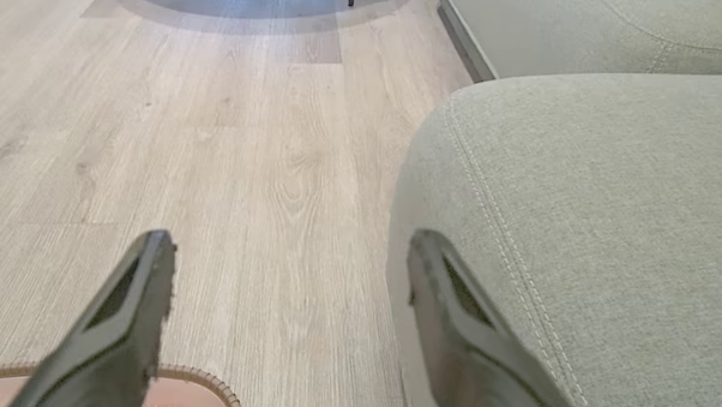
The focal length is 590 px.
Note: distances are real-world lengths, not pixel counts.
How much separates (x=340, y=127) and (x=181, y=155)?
311mm

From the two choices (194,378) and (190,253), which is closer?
(194,378)

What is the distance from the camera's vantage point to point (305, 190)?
989 millimetres

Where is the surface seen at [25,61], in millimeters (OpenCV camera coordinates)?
(-807, -339, 1317)

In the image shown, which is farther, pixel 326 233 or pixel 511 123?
pixel 326 233

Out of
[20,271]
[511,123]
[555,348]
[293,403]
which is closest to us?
[555,348]

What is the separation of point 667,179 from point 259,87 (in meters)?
0.965

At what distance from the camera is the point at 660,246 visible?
0.395m

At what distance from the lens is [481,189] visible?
18.54 inches

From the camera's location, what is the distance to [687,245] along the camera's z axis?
0.393m

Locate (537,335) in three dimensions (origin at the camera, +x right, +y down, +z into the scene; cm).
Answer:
(9.9, 7.4, 35.9)

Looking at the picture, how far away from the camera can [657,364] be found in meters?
0.336

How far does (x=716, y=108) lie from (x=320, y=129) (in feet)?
2.393

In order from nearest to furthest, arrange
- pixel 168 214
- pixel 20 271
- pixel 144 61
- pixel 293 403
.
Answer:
1. pixel 293 403
2. pixel 20 271
3. pixel 168 214
4. pixel 144 61

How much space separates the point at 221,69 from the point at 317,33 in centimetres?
32.4

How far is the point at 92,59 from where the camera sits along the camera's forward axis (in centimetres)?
134.6

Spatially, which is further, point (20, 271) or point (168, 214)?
point (168, 214)

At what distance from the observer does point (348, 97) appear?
4.120ft

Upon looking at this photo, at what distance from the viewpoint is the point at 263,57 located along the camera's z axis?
4.592ft

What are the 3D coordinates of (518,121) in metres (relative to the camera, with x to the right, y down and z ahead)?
(0.131, -0.069, 0.513)

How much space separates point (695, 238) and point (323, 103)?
912 millimetres

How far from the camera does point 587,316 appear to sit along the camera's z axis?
0.364 m

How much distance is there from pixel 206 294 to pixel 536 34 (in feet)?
2.094
